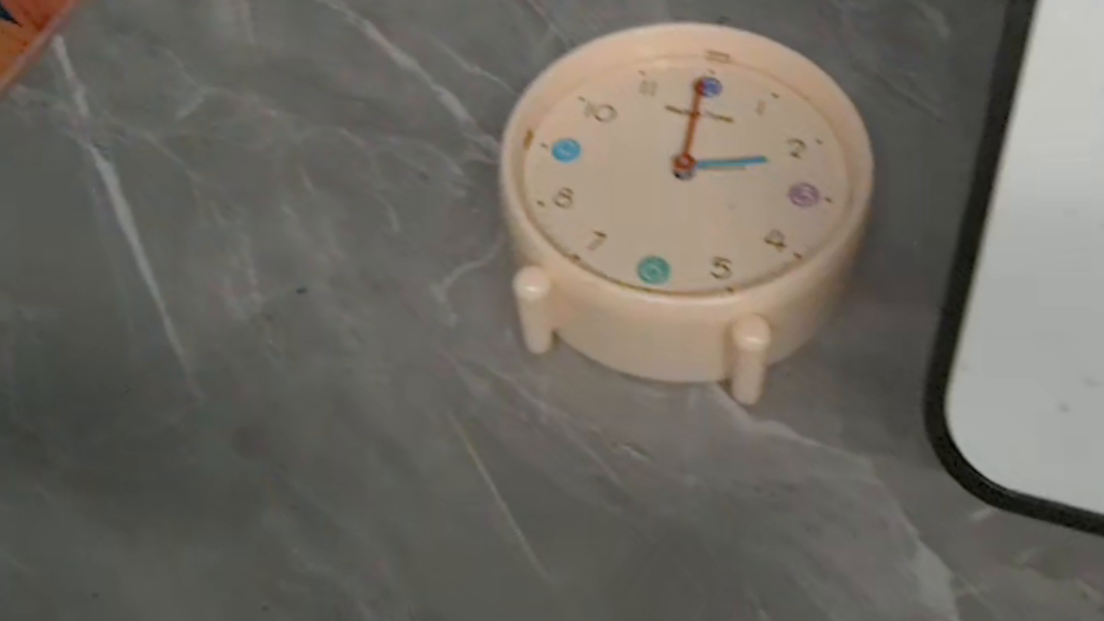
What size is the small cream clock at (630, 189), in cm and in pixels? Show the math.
Real size: about 11.9 cm
Edge pixels: (500, 157), (858, 246)
Size in the image = sqrt((858 - 500)^2 + (246 - 157)^2) = 369 px
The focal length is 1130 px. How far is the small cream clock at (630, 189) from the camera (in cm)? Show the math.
Distance from the camera = focal length * real size / size in the image = 1130 * 11.9 / 369 = 36.4 cm
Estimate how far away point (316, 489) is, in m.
0.335
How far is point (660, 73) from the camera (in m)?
0.406
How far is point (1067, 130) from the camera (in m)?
0.240
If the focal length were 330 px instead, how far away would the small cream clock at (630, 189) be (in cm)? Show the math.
Distance from the camera = focal length * real size / size in the image = 330 * 11.9 / 369 = 10.6 cm
